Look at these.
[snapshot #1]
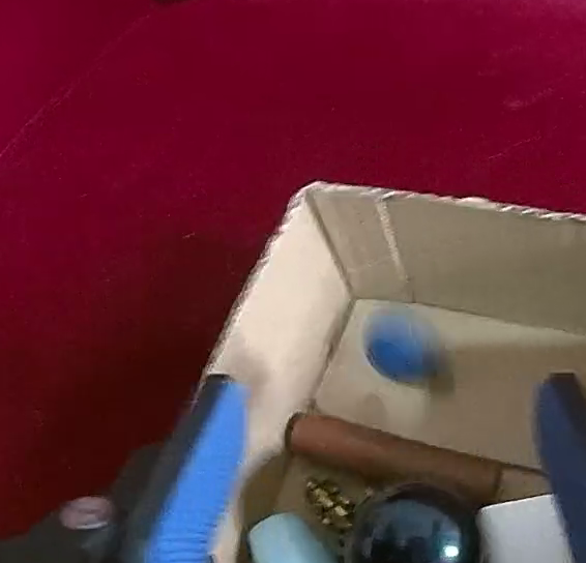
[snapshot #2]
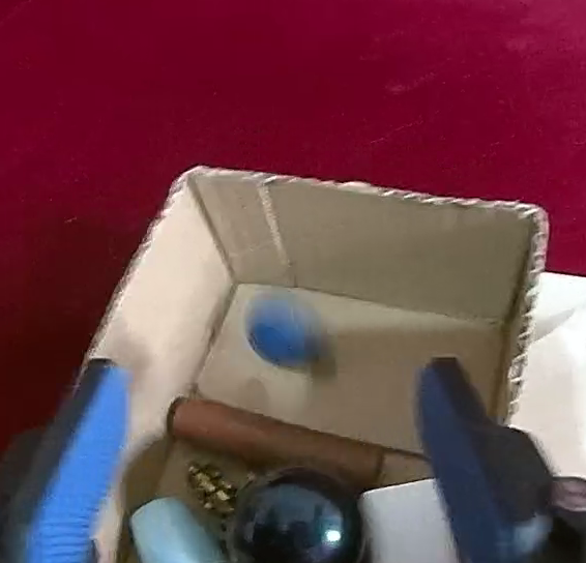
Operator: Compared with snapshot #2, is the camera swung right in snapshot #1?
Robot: no
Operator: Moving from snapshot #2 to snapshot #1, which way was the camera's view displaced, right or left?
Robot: left
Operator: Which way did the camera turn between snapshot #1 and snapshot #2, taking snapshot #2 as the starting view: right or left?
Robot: left
